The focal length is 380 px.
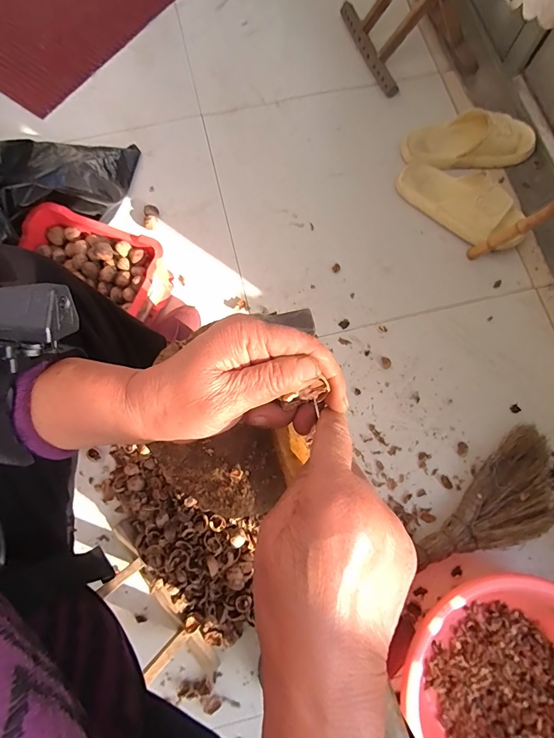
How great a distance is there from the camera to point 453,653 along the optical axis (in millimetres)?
619

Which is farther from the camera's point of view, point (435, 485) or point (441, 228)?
point (441, 228)

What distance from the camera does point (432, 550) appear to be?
2.073ft

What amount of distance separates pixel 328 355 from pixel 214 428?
0.253 ft

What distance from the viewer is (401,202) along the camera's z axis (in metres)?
0.868

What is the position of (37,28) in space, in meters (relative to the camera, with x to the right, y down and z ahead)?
(-0.598, -0.849, 0.946)

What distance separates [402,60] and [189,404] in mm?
1153

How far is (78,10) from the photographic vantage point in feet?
3.152

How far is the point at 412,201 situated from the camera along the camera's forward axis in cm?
85.8

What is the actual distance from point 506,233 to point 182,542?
2.625ft

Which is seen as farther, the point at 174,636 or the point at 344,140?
the point at 344,140

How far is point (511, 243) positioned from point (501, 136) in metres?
0.246

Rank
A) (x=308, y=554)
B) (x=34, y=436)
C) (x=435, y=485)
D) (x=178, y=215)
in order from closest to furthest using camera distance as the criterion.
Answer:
(x=308, y=554)
(x=34, y=436)
(x=435, y=485)
(x=178, y=215)

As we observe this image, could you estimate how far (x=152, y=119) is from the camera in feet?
2.962

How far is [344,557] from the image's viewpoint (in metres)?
0.171

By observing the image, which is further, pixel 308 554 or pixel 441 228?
pixel 441 228

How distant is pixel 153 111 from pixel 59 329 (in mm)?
932

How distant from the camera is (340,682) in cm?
16.2

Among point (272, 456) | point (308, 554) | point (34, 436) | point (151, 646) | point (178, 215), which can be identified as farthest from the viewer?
point (178, 215)

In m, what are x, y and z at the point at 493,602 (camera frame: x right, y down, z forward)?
(0.365, 0.395, 0.642)

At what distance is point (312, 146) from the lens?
86.4 cm

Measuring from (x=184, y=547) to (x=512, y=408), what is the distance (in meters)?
0.656

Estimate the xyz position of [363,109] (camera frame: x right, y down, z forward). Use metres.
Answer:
(0.213, -0.637, 0.934)
